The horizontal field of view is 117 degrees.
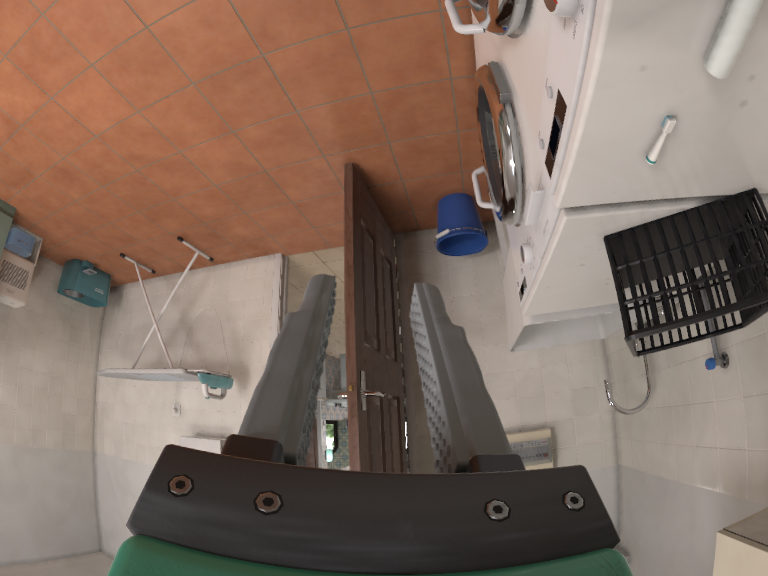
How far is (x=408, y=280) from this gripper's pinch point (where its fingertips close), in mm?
2064

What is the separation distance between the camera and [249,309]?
2.424m

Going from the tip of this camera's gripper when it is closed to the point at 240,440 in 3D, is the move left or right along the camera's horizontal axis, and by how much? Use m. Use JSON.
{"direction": "left", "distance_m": 0.025}

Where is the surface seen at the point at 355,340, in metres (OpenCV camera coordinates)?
(-0.105, 0.193, 1.369)

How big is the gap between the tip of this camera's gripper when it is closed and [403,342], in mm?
1973

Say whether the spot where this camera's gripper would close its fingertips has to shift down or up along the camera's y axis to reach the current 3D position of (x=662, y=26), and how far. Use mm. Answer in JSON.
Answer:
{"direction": "up", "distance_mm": 226}

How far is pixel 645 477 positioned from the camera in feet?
4.136

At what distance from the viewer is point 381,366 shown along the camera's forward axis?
166.5 cm

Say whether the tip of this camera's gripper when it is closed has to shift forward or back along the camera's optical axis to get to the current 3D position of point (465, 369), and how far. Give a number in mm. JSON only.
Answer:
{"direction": "back", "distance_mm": 61}

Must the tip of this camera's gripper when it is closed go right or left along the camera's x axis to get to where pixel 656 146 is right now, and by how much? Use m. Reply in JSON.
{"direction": "right", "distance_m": 0.325}

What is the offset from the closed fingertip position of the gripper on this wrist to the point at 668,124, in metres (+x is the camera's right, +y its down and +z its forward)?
(0.315, -0.182, 0.133)

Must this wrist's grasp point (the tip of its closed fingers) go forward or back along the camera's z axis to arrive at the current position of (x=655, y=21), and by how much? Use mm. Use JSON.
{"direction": "forward", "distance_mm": 31}

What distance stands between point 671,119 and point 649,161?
0.245ft

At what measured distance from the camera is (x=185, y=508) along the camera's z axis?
0.046 metres

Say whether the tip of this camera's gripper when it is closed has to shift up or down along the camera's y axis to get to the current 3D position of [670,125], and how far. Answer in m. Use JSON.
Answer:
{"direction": "up", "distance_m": 0.182}

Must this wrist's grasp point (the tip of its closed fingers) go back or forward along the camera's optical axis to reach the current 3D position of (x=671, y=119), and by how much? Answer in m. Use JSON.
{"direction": "forward", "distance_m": 0.128}

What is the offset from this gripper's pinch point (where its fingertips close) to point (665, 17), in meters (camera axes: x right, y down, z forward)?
(0.240, -0.229, 0.024)

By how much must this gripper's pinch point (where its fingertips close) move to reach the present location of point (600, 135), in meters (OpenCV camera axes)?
(0.246, -0.173, 0.179)
